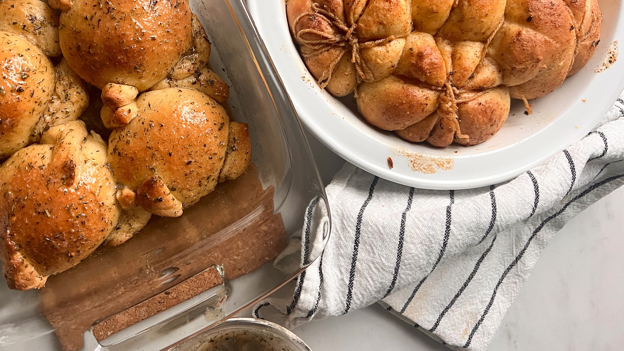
### Please tell me the depth of the golden brown dinner roll at x=133, y=35 as seen from the camera.
A. 0.392 m B. 0.215 m
A. 0.392 m

### In this picture, how far from the camera is the wooden cutting board at x=166, y=262?
A. 0.761 m B. 0.432 m
B. 0.432 m

### The wooden cutting board at x=166, y=262 from the golden brown dinner roll at x=133, y=35, distance?
A. 0.158 m B. 0.230 m
A. 0.158 m

### What is the distance between the camera and the surface at x=590, y=187?
A. 0.530 m B. 1.019 m C. 0.276 m D. 0.144 m
A. 0.530 m

### Is the cluster of rolls at x=49, y=107 further back in the scene than the surface at x=416, y=243?
A. No B. Yes
A. No

